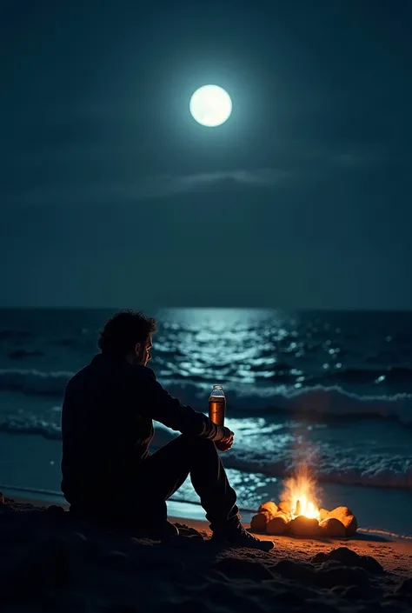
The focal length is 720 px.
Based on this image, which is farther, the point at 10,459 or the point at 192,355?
the point at 192,355

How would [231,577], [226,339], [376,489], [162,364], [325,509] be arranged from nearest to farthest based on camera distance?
[231,577]
[325,509]
[376,489]
[162,364]
[226,339]

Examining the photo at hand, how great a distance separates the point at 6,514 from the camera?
4449mm

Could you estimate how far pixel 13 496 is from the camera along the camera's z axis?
7242 mm

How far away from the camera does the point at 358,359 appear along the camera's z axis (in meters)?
39.3

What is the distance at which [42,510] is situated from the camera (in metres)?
4.84

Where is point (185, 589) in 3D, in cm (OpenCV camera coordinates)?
(-10, 135, 345)

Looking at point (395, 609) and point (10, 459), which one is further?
point (10, 459)

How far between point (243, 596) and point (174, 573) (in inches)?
16.1

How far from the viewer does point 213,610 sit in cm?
321

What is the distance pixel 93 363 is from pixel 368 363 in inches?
1337

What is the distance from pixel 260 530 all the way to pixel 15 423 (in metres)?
7.66

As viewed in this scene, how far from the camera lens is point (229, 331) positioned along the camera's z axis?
77500 millimetres

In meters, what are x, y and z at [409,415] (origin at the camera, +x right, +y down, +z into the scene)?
(4.22, 2.25, 14.97)

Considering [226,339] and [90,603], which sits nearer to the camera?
[90,603]

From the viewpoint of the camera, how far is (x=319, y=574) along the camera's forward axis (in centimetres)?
385

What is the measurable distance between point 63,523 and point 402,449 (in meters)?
8.04

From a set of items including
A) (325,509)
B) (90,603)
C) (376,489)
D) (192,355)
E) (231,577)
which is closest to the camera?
(90,603)

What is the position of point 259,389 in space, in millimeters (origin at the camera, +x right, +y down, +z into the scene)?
(1401, 2187, 18953)

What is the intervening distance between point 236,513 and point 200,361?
33.9 meters

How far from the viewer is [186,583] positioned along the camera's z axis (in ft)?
11.6

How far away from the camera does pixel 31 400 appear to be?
1791 centimetres

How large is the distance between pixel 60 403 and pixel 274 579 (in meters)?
13.9
